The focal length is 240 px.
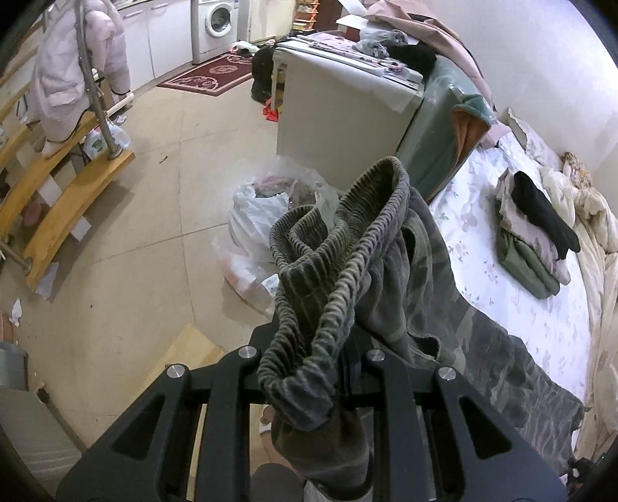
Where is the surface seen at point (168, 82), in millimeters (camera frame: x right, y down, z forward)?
(-1212, -1413, 1385)

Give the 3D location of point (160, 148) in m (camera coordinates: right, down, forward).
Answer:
(-0.795, -0.528, 0.993)

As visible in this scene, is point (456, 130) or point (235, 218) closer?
point (456, 130)

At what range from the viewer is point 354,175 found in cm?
69.1

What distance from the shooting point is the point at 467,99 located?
22.3 cm

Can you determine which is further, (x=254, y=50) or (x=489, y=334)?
(x=254, y=50)

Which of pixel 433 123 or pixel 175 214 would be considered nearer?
pixel 433 123

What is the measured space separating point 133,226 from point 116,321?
0.389m

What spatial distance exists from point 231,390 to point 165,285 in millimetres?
799

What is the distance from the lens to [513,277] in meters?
0.375

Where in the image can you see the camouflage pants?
[389,278]

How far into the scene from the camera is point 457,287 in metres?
0.328

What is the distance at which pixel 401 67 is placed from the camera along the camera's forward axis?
0.434 m

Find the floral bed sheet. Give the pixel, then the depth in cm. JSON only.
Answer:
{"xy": [501, 294], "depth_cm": 34.7}

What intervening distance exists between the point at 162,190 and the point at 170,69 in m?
1.540

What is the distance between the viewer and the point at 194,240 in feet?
2.590

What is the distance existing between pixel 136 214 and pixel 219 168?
42.5 centimetres

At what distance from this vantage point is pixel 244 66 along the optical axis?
1.586m

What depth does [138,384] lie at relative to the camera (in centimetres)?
52.5
